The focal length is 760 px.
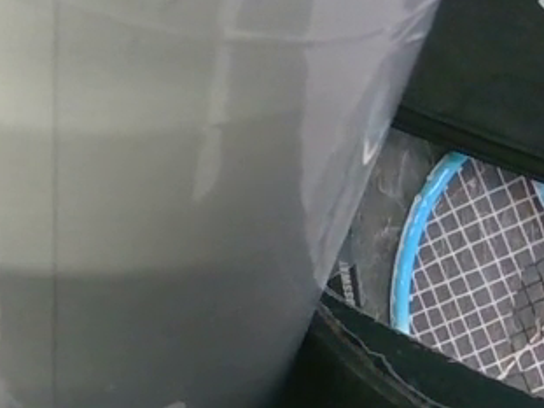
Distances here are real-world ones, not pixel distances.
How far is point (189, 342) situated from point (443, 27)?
0.268m

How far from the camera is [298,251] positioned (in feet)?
0.266

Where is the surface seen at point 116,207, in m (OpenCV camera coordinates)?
(-0.013, 0.000, 0.064)

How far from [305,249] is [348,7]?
30 millimetres

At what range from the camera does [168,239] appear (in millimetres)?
68

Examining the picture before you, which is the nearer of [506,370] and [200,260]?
[200,260]

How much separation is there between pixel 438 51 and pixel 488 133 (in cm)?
4.1

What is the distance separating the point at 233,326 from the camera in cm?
8.4

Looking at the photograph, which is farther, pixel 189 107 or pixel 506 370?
pixel 506 370

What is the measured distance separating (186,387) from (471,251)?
294mm

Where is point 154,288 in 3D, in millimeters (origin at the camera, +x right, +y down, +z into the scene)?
(-11, 8, 72)

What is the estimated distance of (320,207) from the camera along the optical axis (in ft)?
0.258

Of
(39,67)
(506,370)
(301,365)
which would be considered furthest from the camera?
(506,370)

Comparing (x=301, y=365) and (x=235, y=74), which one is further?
(x=301, y=365)

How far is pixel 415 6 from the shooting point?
6.8 centimetres

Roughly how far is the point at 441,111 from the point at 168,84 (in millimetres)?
290

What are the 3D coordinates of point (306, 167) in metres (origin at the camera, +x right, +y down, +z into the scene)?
(0.003, -0.003, 0.071)

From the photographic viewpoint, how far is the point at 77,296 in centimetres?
7.1

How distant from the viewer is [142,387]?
0.084 m

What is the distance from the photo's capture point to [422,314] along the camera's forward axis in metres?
0.364

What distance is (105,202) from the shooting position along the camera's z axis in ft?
0.206

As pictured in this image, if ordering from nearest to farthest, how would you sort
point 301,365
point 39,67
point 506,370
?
1. point 39,67
2. point 301,365
3. point 506,370
